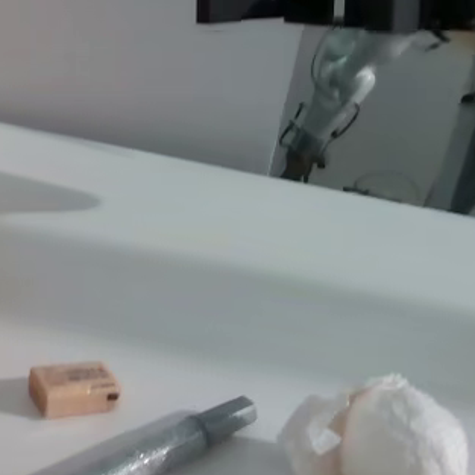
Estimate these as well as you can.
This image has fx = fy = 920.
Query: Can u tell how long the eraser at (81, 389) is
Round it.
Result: My estimate is 0.04 m.
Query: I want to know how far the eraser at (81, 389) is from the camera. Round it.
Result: Around 0.37 m.
